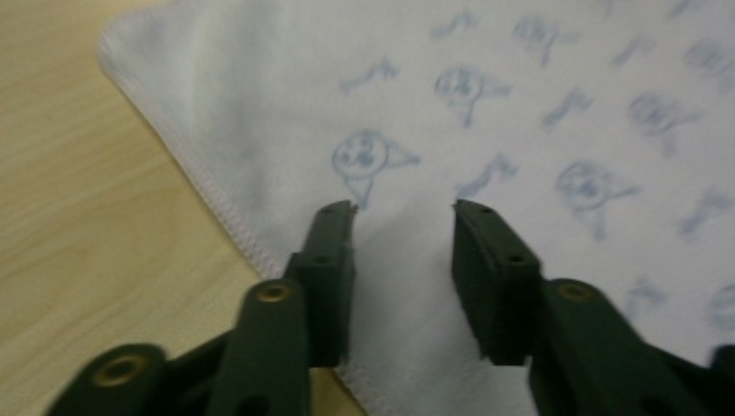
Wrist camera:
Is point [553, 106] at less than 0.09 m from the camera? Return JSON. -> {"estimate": false}
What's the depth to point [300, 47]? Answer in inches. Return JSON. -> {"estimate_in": 6.0}
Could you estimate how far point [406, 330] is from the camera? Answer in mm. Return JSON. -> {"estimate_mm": 97}
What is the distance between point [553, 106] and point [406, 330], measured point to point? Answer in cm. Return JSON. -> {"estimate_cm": 12.4}
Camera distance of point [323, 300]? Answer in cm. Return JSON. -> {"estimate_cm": 7.4}
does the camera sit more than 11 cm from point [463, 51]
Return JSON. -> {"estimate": true}
